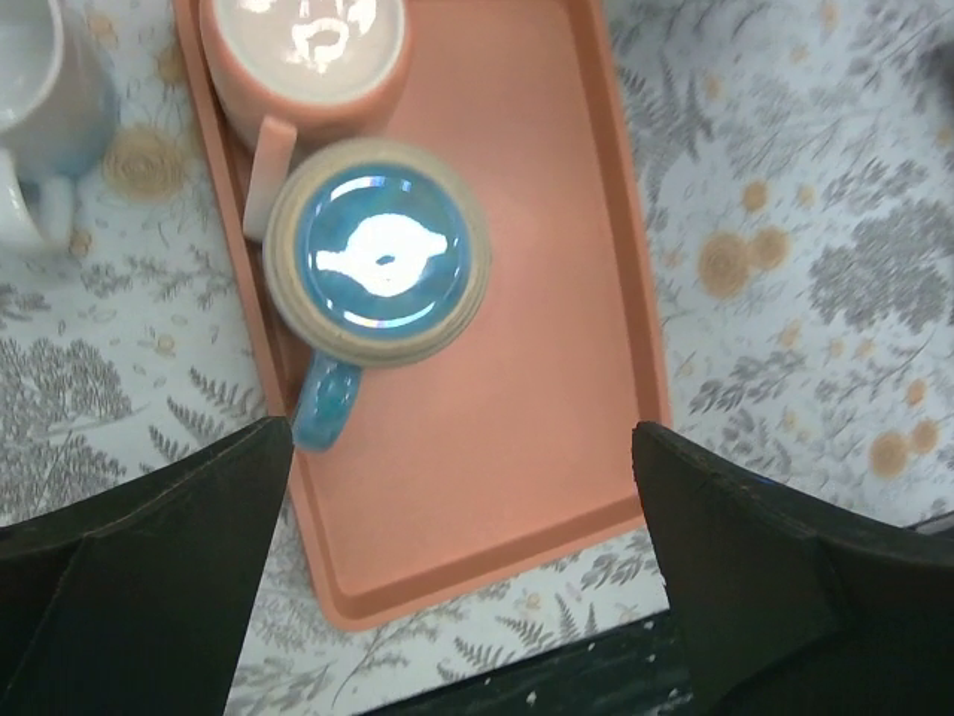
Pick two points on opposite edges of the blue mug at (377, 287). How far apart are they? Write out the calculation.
Real size ≈ 8.0 cm
Edges: (276, 305), (489, 268)
Size in pixels = √((489 − 276)² + (305 − 268)²) = 216 px
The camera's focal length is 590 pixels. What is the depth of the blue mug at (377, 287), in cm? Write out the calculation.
Distance = focal length × real size ÷ size in pixels = 590 × 8.0 ÷ 216 = 21.9 cm
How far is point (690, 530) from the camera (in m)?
0.110
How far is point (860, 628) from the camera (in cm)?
6.3
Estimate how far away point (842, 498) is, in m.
0.454
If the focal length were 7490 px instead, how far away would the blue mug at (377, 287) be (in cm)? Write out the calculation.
Distance = focal length × real size ÷ size in pixels = 7490 × 8.0 ÷ 216 = 277.4 cm
